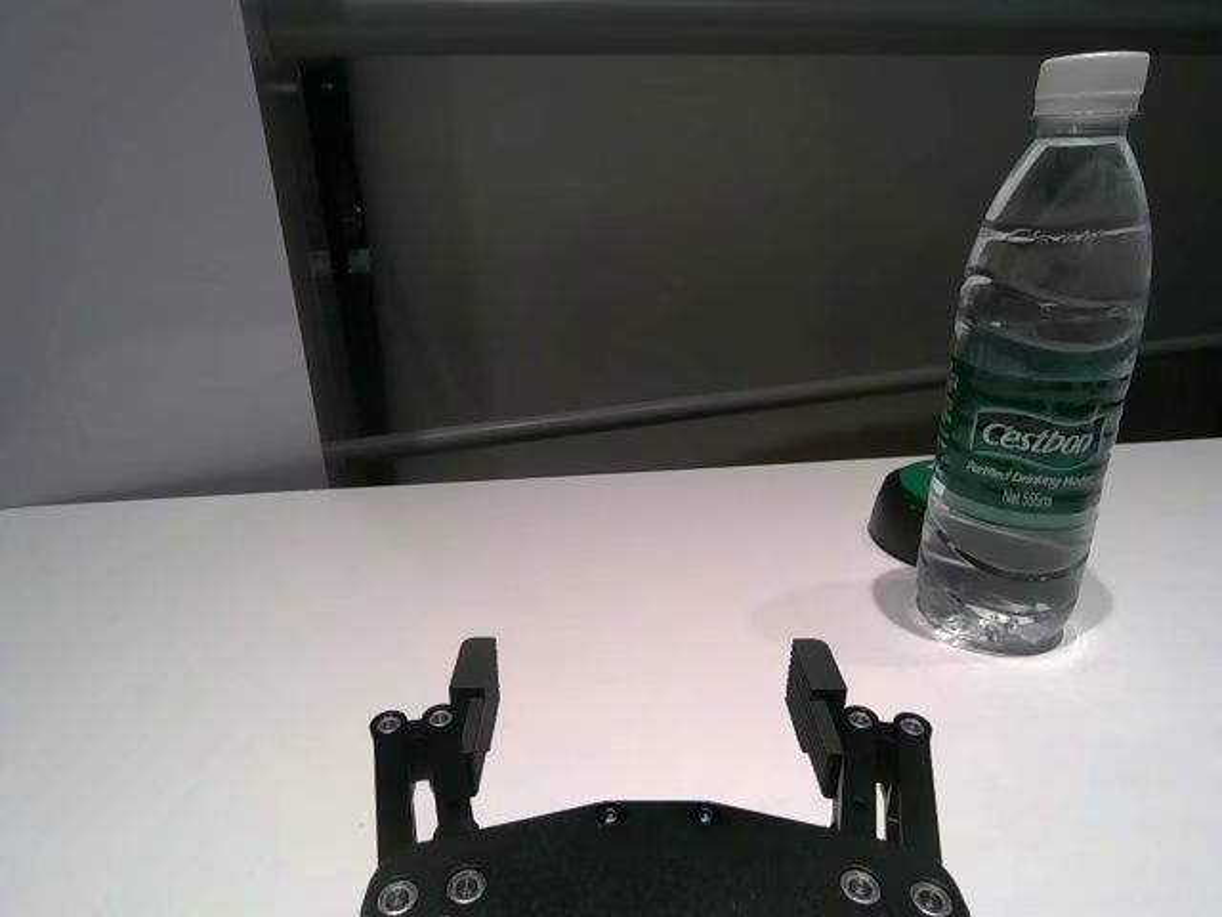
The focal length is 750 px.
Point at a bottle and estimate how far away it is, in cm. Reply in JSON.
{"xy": [1054, 291], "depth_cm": 25.7}
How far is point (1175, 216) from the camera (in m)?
1.043
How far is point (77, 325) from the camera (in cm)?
44.0
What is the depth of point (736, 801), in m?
0.245
